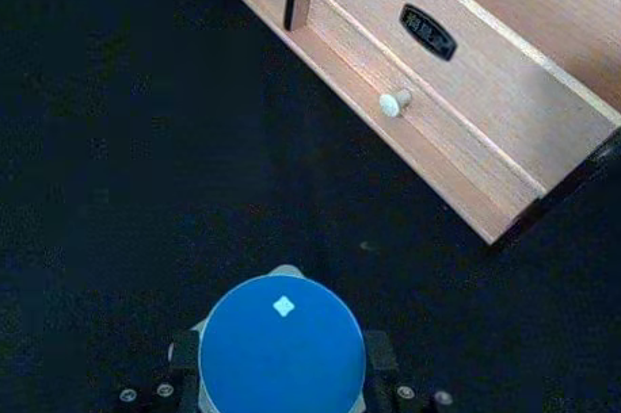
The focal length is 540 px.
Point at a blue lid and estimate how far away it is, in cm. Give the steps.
Pixel: (282, 354)
Endpoints: (199, 353), (364, 367)
Size in pixels = √((364 − 199)² + (367 − 353)²) = 166 px
Actual size ≈ 4.7 cm
Distance from the camera = focal length × actual size ÷ size in pixels = 540 × 4.7 ÷ 166 = 15.3 cm
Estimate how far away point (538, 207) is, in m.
0.207
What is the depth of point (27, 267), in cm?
23.9
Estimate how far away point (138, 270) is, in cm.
24.1
